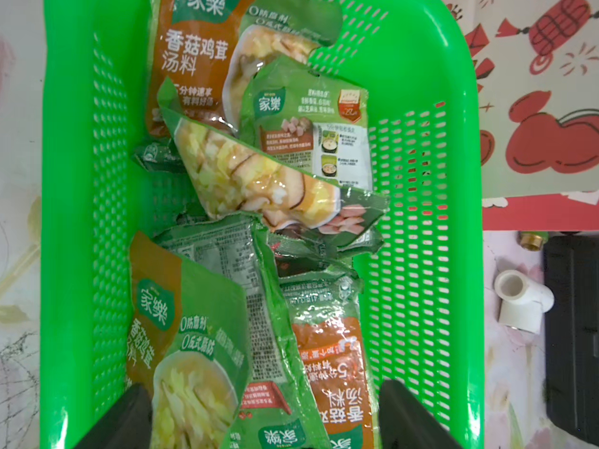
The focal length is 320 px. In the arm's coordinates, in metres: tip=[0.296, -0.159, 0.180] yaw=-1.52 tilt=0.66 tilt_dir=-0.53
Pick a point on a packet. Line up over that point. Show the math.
Packet: at (189, 353)
Where the gripper would land: (216, 343)
Error right in the image ~ -0.009 m
Error up in the image ~ -0.008 m
Image right, in the arm's axes = (cos(yaw), sin(yaw)) = (cos(-1.52), sin(-1.52)) = (0.051, -0.999)
Image up, in the arm's axes = (-sin(yaw), cos(yaw)) = (0.999, 0.051)
Move = error right * image right + error up * image up = -0.009 * (0.051, -0.999) + (-0.008) * (0.999, 0.051) = (-0.008, 0.009) m
New position = tip + move = (0.296, -0.159) + (-0.008, 0.009) = (0.288, -0.150) m
Distance to move = sqrt((-0.008)**2 + 0.009**2) = 0.012 m
Already lined up (within 0.02 m)? 0.012 < 0.02, so yes
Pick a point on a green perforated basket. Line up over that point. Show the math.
Green perforated basket: at (400, 52)
Where the gripper would land: (216, 343)
Error right in the image ~ 0.149 m
Error up in the image ~ 0.179 m
Image right, in the arm's axes = (cos(yaw), sin(yaw)) = (cos(-1.52), sin(-1.52)) = (0.051, -0.999)
Image up, in the arm's axes = (-sin(yaw), cos(yaw)) = (0.999, 0.051)
Move = error right * image right + error up * image up = 0.149 * (0.051, -0.999) + 0.179 * (0.999, 0.051) = (0.186, -0.140) m
New position = tip + move = (0.296, -0.159) + (0.186, -0.140) = (0.482, -0.299) m
Distance to move = sqrt(0.186**2 + (-0.140)**2) = 0.233 m
Already lined up (within 0.02 m)? 0.233 >= 0.02, so no
